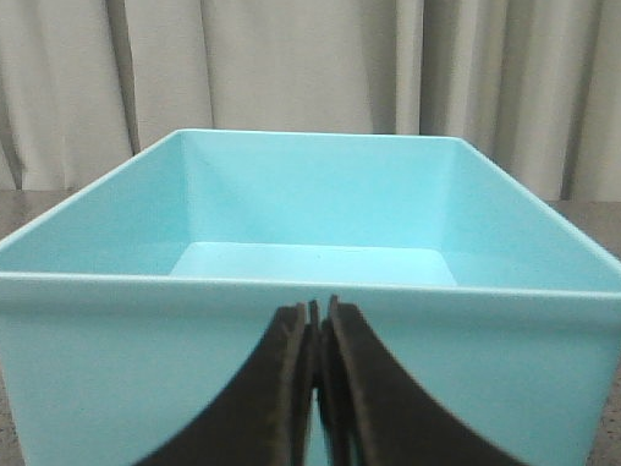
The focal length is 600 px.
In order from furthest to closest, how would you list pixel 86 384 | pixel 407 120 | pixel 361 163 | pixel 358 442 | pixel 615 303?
pixel 407 120 > pixel 361 163 > pixel 86 384 > pixel 615 303 > pixel 358 442

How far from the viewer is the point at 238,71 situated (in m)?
0.66

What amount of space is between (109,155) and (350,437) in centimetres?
64.7

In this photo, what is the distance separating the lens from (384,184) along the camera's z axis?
511 millimetres

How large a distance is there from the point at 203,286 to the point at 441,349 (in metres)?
0.09

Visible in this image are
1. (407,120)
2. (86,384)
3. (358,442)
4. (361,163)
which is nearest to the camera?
(358,442)

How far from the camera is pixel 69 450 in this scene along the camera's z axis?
0.777 ft

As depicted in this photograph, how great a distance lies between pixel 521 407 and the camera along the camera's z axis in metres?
0.22

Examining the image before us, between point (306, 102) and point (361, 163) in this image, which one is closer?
point (361, 163)

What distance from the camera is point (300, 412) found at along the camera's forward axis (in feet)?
0.32

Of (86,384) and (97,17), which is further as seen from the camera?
(97,17)

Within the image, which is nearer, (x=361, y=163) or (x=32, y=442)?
(x=32, y=442)

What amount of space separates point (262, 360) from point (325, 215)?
16.81 inches

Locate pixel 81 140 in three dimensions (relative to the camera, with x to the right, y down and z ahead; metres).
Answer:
(-0.254, -0.103, 0.667)

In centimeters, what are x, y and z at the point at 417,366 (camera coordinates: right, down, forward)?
(3.8, 4.8, 21.7)

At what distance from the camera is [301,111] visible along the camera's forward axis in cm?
67.1

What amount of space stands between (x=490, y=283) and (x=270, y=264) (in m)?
0.18

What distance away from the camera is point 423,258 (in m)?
0.51

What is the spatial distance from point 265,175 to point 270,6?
23.0 centimetres

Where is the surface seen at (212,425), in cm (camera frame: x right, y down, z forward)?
(-1.2, 2.4, 7.6)

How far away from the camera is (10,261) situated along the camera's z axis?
0.24m

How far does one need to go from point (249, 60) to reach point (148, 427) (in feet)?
1.65

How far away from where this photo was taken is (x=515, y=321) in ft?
0.68
